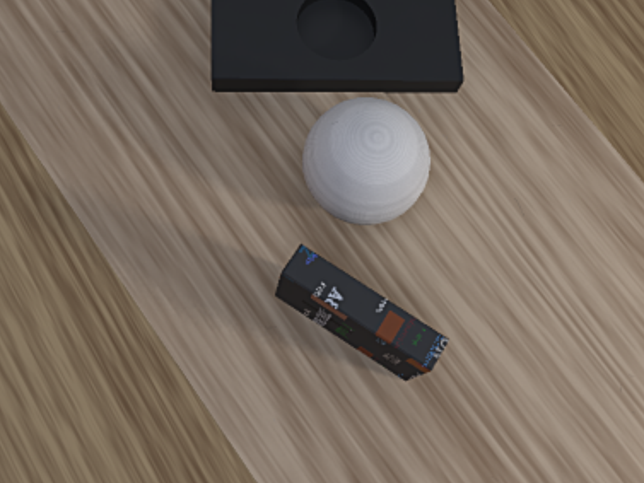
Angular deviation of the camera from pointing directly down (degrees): 16
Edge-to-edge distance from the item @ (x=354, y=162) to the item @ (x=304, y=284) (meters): 0.025
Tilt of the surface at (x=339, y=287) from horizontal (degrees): 0
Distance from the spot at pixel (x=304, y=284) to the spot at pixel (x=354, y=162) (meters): 0.054
